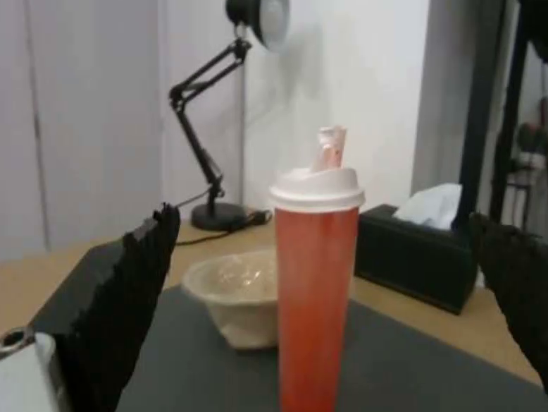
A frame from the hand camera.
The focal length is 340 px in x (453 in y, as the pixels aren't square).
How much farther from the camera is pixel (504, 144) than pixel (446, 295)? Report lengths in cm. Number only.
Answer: 59.5
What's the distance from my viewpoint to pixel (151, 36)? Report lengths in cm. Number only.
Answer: 124.0
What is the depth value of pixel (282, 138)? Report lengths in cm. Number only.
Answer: 97.7
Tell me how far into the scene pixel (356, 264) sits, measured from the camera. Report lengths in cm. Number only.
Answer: 66.1
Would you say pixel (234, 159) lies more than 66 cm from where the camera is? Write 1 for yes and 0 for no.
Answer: 1
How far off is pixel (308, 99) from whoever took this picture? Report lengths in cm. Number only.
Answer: 90.3
